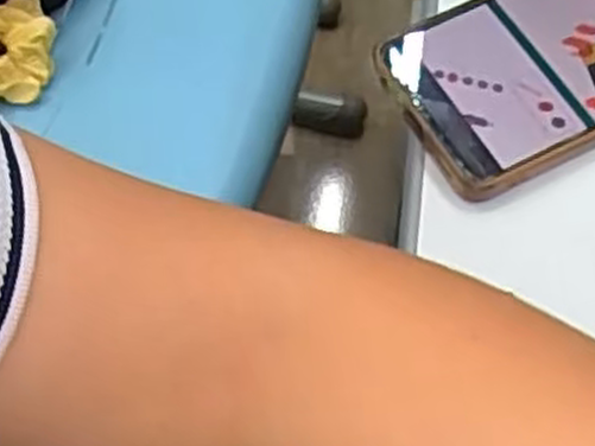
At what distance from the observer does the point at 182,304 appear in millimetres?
247

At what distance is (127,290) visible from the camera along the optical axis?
24.0 centimetres

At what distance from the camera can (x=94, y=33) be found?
713 mm

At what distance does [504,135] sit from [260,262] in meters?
0.13

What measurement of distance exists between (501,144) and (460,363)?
123mm

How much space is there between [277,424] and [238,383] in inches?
0.58

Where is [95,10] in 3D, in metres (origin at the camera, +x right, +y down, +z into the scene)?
(-0.154, -0.162, 0.714)

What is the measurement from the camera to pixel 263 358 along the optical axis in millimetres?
251

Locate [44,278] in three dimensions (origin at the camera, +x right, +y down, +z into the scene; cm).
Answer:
(-6.1, 1.3, 22.5)

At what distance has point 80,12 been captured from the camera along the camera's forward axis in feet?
2.32

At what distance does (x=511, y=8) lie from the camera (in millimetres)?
366

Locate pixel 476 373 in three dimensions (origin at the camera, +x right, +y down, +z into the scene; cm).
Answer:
(4.6, 3.8, 24.3)

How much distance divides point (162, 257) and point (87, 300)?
25 millimetres

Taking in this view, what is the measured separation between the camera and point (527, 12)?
36.6 centimetres

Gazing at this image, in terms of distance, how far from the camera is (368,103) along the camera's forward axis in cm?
108.0

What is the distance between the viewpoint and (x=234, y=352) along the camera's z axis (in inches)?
9.85
